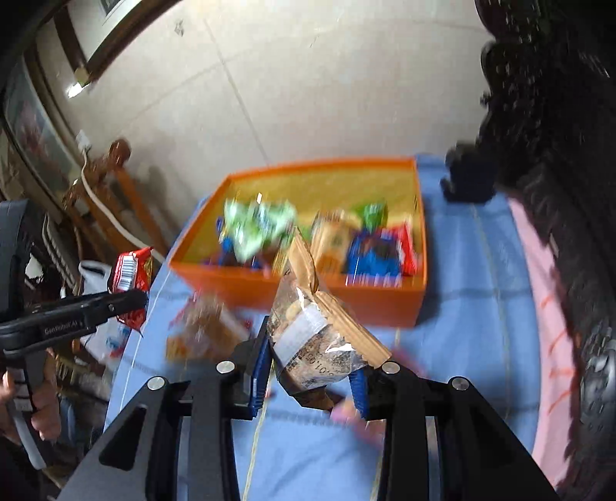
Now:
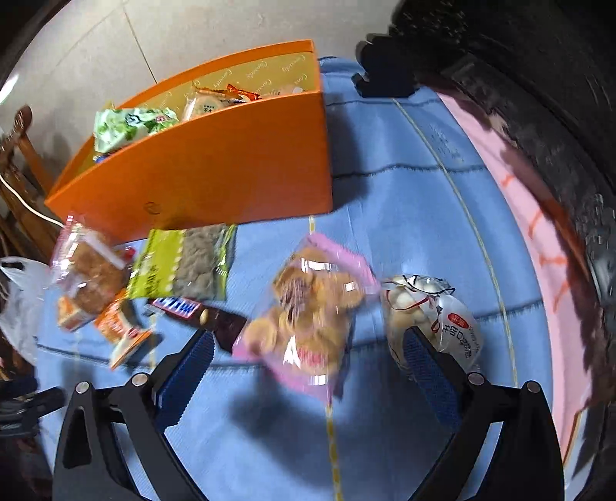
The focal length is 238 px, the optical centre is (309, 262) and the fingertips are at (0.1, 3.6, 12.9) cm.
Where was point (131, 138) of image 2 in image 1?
[266, 247]
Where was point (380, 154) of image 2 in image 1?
[454, 277]
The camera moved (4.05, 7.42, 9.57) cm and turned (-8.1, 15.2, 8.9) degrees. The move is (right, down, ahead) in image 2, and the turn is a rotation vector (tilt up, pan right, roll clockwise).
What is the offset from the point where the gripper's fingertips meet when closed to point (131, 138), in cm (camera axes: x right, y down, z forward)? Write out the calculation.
Same point in image 1: (266, 247)
Lens distortion: too large to triangulate
Depth ≈ 15.2 cm
Right of the camera ≈ -16.6 cm
Down from the camera ≈ -11.6 cm
Offset = (right, down, depth) - fingertips = (-16.6, -11.6, 15.2) - (0.1, 3.6, 12.9) = (-16.7, -15.2, 2.3) cm
Between the fingers? no
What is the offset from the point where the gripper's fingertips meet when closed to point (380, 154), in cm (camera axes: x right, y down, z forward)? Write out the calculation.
Same point in image 1: (454, 277)
Lens distortion: too large to triangulate
Depth ≈ 23.9 cm
Right of the camera ≈ 8.1 cm
Down from the camera ≈ -12.2 cm
Offset = (right, down, depth) - fingertips = (8.1, -12.2, 23.9) - (0.1, 3.6, 12.9) = (8.0, -15.8, 11.0) cm
Between the fingers? no
